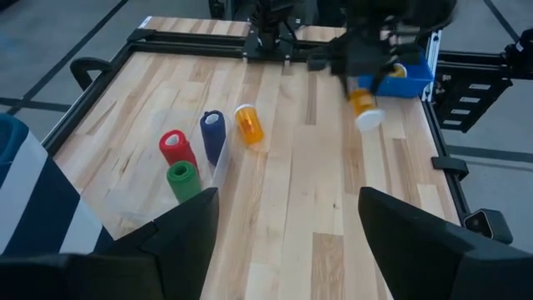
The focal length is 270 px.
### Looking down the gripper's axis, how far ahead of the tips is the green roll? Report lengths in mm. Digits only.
240

